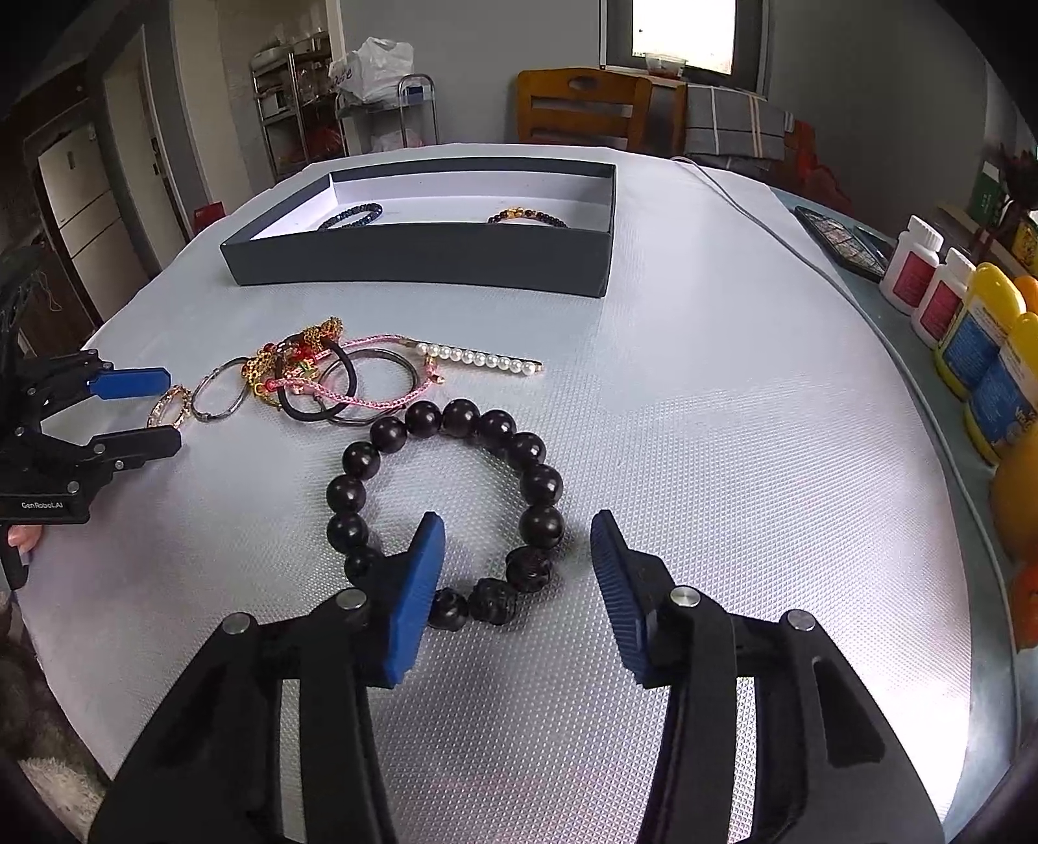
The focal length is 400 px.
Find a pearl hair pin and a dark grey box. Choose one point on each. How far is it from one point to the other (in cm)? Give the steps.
Pearl hair pin: at (438, 352), depth ≈ 17.9 cm
Dark grey box: at (434, 232), depth ≈ 20.1 cm
Gap in the image plane ≈ 7.5 cm
Depth gap = 20.1 - 17.9 = 2.2 cm
Total distance = sqrt(gap in the image plane^2 + depth gap^2) = sqrt(7.5^2 + 2.2^2) = 7.8 cm
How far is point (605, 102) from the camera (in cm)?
85.7
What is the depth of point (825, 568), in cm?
11.0
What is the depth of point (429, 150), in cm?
51.0
